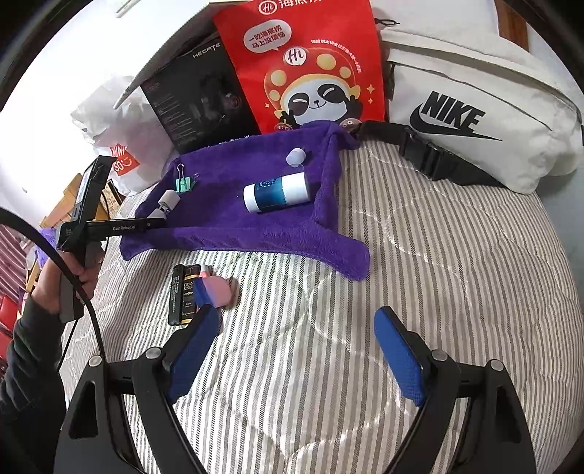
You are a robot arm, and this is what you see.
Q: Compare the pink-and-blue eraser near x=215, y=288 with the blue-and-white bottle near x=276, y=191: which one is closer to the camera?
A: Should be the pink-and-blue eraser.
Q: Find the distance between the small lilac cap near x=295, y=155 and the camera.
A: Estimated at 30.4 cm.
Q: What's the camera depth reading for the bed near x=438, y=274?
A: That's 18.1 cm.
Q: What is the distance between the camera and pixel x=344, y=293?
A: I'd say 19.8 cm.
Q: From the camera, how far is pixel x=476, y=175?
A: 21.4 cm, roughly.
Q: In this picture, how far from the camera is pixel x=191, y=415?
A: Estimated at 15.7 cm.
